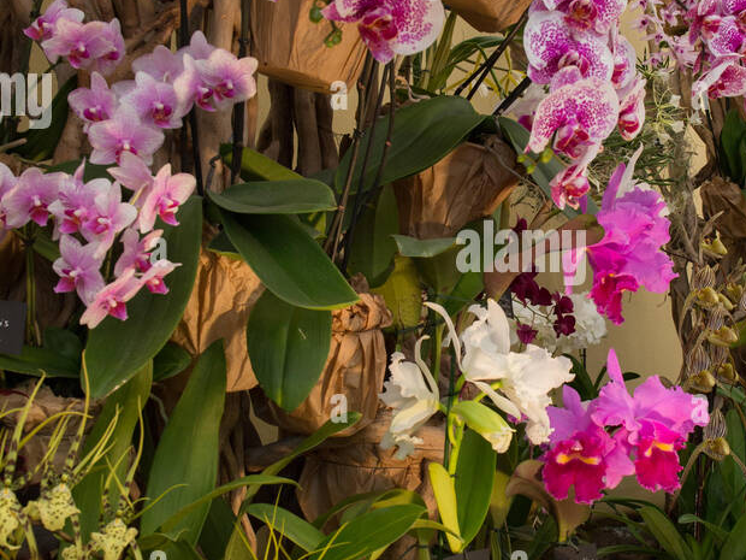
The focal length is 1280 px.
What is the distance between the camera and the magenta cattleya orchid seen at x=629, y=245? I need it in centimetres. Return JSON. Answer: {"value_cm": 101.5}
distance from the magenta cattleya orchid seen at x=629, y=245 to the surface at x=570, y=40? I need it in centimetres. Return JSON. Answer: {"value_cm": 23.4}
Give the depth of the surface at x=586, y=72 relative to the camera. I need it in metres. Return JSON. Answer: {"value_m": 0.829}
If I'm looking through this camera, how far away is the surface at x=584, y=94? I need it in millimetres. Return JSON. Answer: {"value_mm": 820}
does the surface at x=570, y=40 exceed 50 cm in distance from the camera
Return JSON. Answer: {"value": true}
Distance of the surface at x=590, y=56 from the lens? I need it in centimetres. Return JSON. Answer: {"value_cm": 82.2}
